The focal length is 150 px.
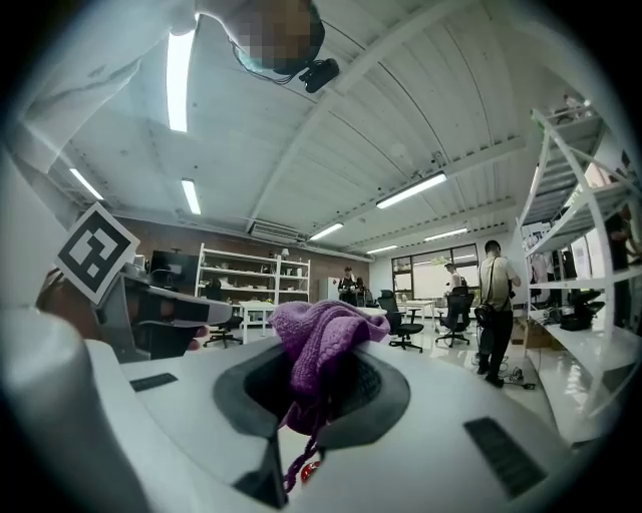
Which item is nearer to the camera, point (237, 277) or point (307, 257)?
point (237, 277)

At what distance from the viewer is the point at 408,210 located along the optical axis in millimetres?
3125

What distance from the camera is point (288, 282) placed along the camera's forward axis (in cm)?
464.2

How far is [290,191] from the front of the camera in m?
2.67

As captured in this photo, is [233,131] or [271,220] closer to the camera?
[233,131]

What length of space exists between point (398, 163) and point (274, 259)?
3.49 m

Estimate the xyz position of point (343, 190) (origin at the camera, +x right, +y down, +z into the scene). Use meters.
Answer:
(0.430, -1.226, 2.616)

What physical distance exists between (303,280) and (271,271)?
3.636ft

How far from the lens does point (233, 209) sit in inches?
123.53

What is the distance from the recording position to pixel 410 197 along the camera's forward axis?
2.63m

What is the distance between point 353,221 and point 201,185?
3493mm

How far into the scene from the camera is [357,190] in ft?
8.51

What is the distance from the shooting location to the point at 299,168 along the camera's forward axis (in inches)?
82.97

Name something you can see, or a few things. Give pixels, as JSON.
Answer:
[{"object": "red extinguisher", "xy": [307, 467]}, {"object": "cloth", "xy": [319, 345]}]

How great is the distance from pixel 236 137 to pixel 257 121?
37.7cm

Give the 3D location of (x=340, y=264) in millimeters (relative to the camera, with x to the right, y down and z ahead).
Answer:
(819, 247, 5991)

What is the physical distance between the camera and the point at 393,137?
1467mm
